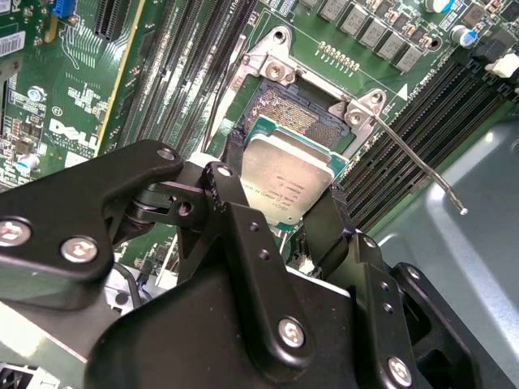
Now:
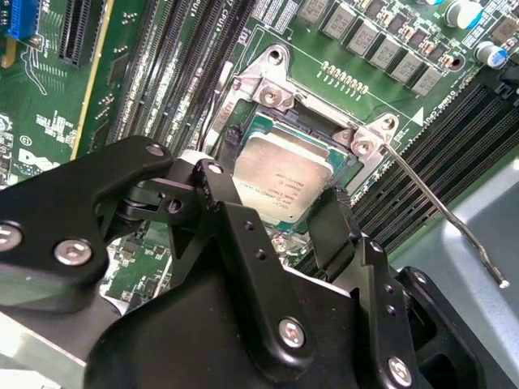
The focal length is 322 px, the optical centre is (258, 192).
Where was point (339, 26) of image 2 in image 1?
[334, 9]
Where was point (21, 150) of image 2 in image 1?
[52, 120]
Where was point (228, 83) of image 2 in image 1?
[238, 58]
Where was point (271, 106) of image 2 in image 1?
[275, 80]
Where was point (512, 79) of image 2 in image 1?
[479, 56]
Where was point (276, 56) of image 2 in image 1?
[280, 36]
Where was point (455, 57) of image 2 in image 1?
[433, 38]
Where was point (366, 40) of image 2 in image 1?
[357, 22]
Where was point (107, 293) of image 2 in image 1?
[120, 261]
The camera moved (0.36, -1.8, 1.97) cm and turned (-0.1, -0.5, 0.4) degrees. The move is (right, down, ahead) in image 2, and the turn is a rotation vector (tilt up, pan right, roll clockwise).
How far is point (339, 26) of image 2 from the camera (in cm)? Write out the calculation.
Same point in image 1: (334, 9)
Lens distortion: small
Without the rotation = (334, 9) rotated by (0.1, 0.5, -0.4) degrees = (336, 7)
Parallax in y = 7 - 26 = -19 px
Pixels from centre = 7 - 192 = -185 px
Depth = (focal length · move down - pixels from centre · move ahead) / parallax = (322 · (-1.8) - (-185) · 1.97) / (-19) = (-579.6 - (-364.45)) / (-19) = -215.15 / (-19) = 11.3 cm
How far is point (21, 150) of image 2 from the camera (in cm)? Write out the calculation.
Same point in image 1: (52, 120)
Lens distortion: small
Without the rotation = (52, 120) rotated by (0.1, 0.5, -0.4) degrees = (55, 121)
Parallax in x = 55 - 21 = 34 px
Pixels from centre = 55 - 258 = -203 px
Depth = (focal length · move right - pixels from centre · move ahead) / parallax = (322 · 0.36 - (-203) · 1.97) / 34 = (115.92 - (-399.91)) / 34 = 515.83 / 34 = 15.2 cm
